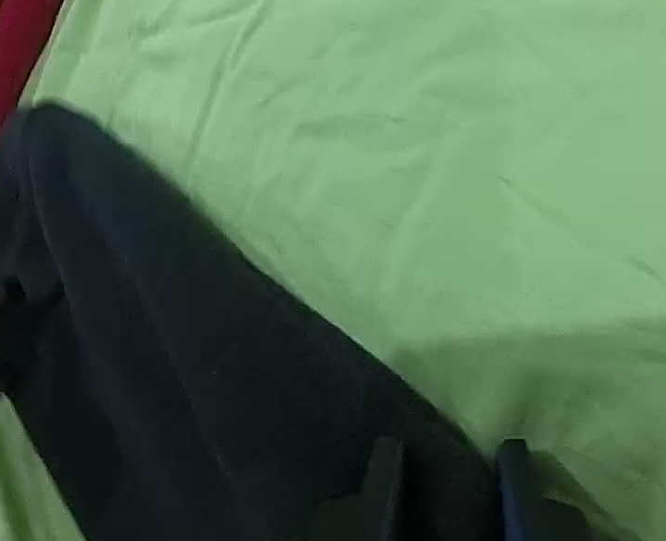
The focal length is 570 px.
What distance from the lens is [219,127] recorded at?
191 mm

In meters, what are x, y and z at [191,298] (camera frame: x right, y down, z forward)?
(-0.039, 0.007, 0.152)

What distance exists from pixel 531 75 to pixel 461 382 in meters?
0.071

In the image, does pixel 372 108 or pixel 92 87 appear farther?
pixel 92 87

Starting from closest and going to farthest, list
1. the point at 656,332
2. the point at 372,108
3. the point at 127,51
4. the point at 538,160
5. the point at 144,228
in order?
1. the point at 656,332
2. the point at 538,160
3. the point at 372,108
4. the point at 144,228
5. the point at 127,51

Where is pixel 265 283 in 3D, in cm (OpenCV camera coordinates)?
(-1.8, 0.3, 15.2)

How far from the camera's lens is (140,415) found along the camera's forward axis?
168 millimetres

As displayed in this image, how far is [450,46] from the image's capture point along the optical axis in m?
0.133

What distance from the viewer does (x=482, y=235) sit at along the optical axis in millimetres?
122

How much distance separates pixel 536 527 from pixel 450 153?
0.280 ft

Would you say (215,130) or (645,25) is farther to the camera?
(215,130)

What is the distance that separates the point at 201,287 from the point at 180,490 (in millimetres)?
61

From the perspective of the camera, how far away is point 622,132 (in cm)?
10.3

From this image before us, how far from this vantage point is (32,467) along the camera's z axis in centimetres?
28.3

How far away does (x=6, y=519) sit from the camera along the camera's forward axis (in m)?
0.318

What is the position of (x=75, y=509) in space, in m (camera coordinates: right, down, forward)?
(-0.112, 0.095, 0.206)

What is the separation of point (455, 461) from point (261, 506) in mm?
48

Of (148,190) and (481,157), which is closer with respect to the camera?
(481,157)

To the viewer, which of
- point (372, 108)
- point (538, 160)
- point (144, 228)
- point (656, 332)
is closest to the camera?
point (656, 332)

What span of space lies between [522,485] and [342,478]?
39 millimetres

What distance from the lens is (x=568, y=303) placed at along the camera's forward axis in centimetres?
10.7

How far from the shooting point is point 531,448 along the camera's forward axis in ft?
0.356

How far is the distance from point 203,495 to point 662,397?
0.405ft
